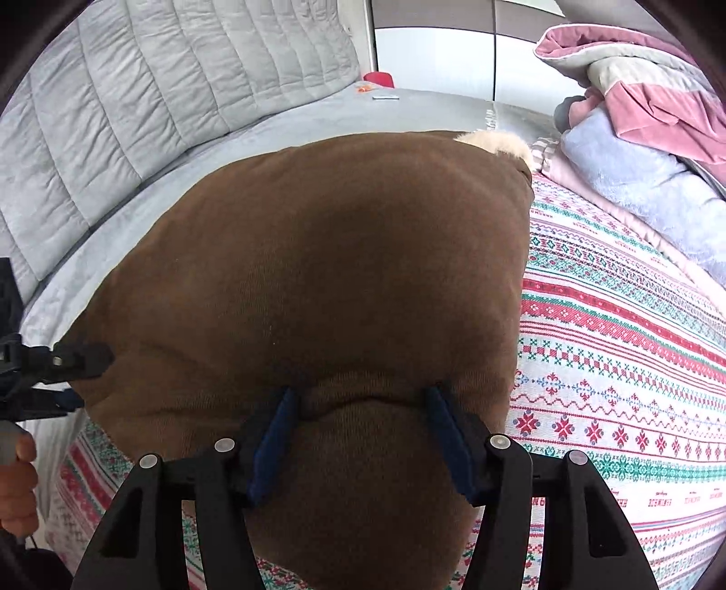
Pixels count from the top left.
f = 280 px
Kindly provide the distance between the spot at pixel 272,431 and the brown garment at 318,254.
[A] 8 cm
[B] 12 cm
A
Depth to the brown garment at 318,254, please.
[A] 8 cm
[B] 12 cm
B
Camera-wise, the spot at pixel 250,332 or the spot at pixel 272,431, which is closer?
[A] the spot at pixel 250,332
[B] the spot at pixel 272,431
B
Let me know the depth of the spot at pixel 186,373.
[A] 6 cm
[B] 22 cm
[C] 3 cm
[D] 11 cm
D
Is the distance from the camera to the spot at pixel 561,233 smaller than the distance from the camera to the spot at pixel 302,409?
[A] No
[B] Yes
A
What distance separates the spot at pixel 363,268 from the camera?
[A] 6 cm
[B] 1 cm
[C] 12 cm
[D] 3 cm
C
what depth is the spot at pixel 484,366 at
[A] 10 cm
[B] 7 cm
[C] 5 cm
A
How far is the spot at pixel 484,366 located from the spot at pixel 186,373?
[A] 24 cm
[B] 13 cm
[C] 7 cm
[D] 44 cm
B
